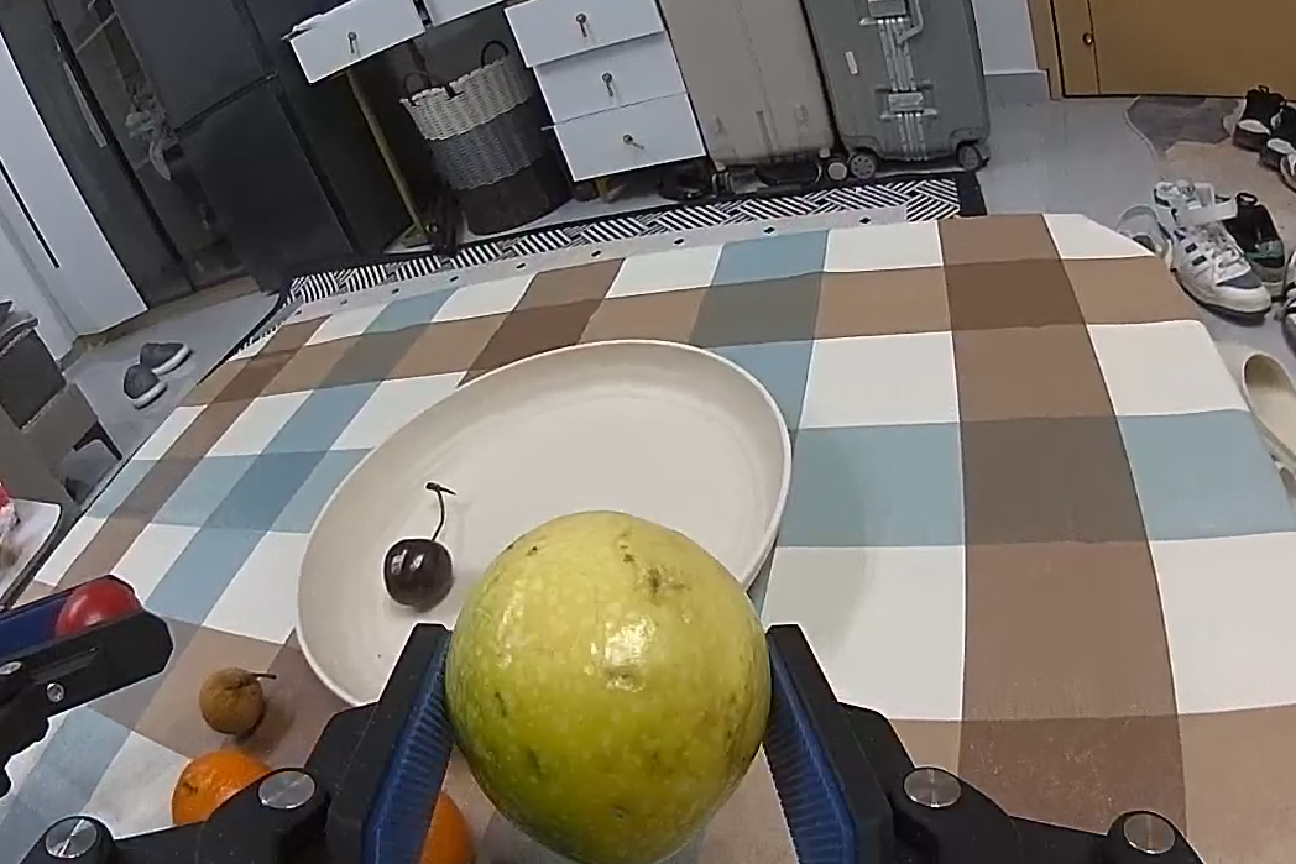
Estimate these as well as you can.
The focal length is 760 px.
The straight-line distance between the yellow-green guava at (609, 737) and the small brown fruit at (234, 700) is 24.8cm.
Side to side, the width of the yellow-green guava is about 4.8cm.
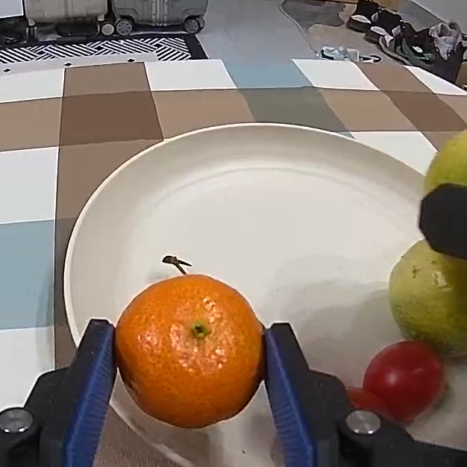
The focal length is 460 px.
The straight-line distance between the yellow-green fruit at (445, 303) and the white plate at (248, 195) is 12.7cm.
Side to side, the width of the orange mandarin is about 4.0cm.
